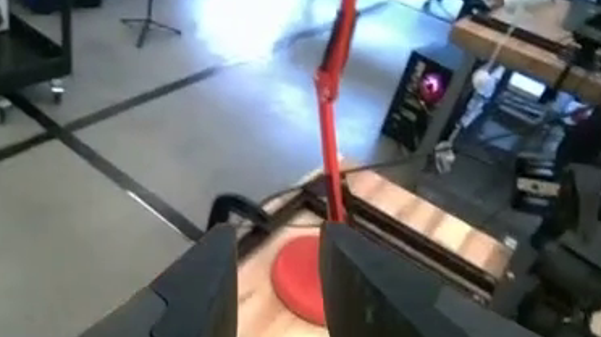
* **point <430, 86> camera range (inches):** 105.7
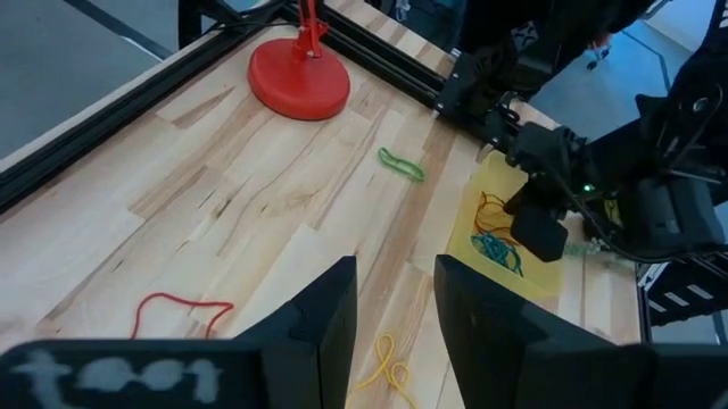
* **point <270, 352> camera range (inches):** 1.4
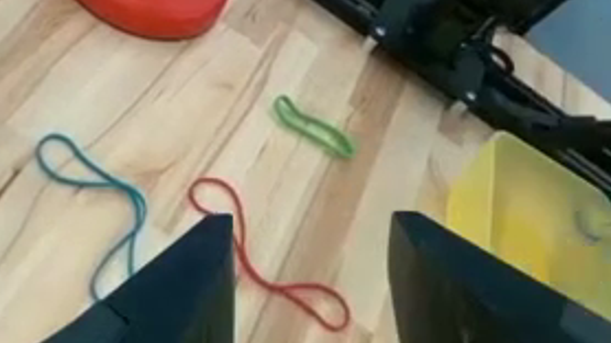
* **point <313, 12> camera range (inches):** 26.9
